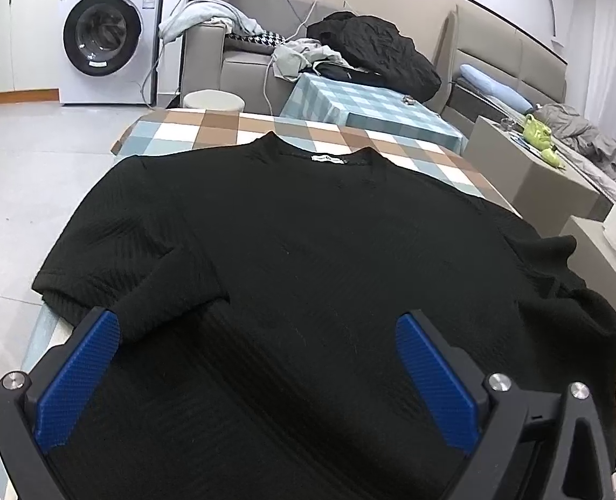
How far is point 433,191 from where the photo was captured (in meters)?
0.574

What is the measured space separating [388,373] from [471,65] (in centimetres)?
356.9

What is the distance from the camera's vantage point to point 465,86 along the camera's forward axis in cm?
276.5

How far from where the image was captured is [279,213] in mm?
403

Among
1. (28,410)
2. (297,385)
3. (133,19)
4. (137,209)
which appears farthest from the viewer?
(133,19)

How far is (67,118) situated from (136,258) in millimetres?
2160

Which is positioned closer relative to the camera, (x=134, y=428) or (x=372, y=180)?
(x=134, y=428)

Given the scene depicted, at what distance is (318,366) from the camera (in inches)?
10.08

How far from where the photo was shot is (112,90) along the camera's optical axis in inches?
73.17

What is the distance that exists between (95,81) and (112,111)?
11.17 inches

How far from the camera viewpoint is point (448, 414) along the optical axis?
0.276 feet

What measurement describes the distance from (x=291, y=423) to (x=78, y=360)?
174 mm

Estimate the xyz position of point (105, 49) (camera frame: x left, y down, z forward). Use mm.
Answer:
(1326, -1357, 1677)

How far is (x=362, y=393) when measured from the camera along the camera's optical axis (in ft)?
0.806

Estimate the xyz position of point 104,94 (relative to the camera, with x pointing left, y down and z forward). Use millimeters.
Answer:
(1397, -1082, 1867)

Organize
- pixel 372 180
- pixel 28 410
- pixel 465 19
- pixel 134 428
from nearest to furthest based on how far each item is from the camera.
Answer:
pixel 28 410 → pixel 134 428 → pixel 372 180 → pixel 465 19

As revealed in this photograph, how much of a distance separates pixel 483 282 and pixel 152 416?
1.327 ft

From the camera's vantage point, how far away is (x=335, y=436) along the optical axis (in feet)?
0.694

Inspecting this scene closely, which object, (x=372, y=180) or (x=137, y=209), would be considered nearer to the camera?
(x=137, y=209)

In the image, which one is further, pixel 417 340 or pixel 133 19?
pixel 133 19

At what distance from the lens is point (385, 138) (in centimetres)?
77.7

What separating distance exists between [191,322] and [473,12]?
3.748m

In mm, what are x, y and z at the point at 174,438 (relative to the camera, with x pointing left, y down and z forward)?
(82, 129, 187)
